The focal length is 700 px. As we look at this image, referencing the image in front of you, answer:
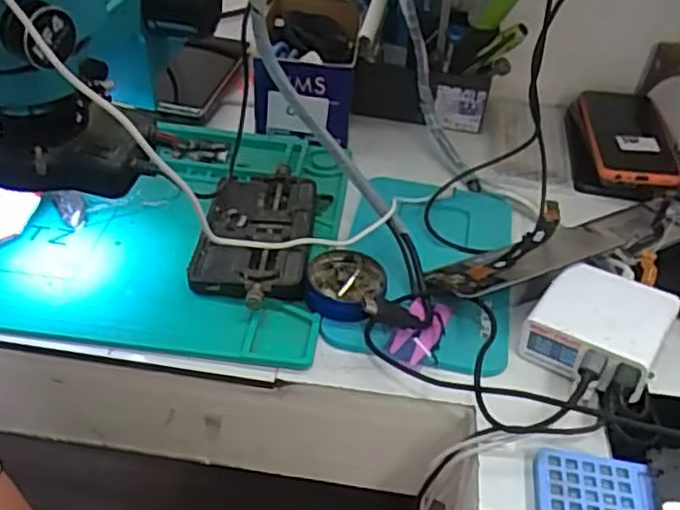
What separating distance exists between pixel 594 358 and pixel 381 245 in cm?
17.5

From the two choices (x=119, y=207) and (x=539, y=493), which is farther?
(x=119, y=207)

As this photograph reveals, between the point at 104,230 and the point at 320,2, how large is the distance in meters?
0.360

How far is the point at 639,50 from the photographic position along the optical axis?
2.651 feet

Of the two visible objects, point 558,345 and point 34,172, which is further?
point 558,345

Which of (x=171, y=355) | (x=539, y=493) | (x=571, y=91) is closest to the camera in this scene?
(x=539, y=493)

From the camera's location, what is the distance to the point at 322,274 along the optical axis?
1.743ft

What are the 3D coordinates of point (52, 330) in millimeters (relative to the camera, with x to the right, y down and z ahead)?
(-200, 53, 486)

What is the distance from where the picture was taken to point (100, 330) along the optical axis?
1.600 feet

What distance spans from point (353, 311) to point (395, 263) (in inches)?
2.43

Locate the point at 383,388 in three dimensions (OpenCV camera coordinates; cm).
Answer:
(2.9, 9.0, 46.7)

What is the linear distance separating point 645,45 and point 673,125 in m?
0.143

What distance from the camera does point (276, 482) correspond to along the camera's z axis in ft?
3.950

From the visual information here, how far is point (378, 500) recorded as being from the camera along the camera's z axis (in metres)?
1.183

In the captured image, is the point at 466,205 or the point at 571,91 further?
the point at 571,91

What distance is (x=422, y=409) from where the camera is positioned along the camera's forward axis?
472 millimetres

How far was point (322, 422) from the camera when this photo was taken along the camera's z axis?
49.2cm

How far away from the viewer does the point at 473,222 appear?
2.064 feet

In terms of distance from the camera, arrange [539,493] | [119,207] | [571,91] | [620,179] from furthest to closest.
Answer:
[571,91]
[620,179]
[119,207]
[539,493]

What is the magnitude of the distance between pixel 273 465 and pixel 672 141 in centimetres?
50.5

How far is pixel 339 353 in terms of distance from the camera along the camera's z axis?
49.2 cm

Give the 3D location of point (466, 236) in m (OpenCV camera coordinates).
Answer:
(0.110, -0.016, 0.607)

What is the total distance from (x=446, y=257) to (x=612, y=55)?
39.6 cm
